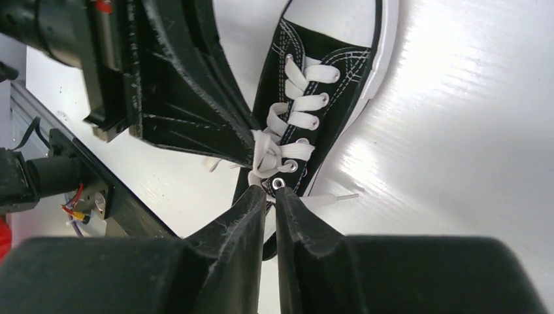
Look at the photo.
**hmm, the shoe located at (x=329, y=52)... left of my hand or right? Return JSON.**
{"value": "right"}

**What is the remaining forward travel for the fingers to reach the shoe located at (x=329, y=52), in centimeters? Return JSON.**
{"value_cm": 8.2}

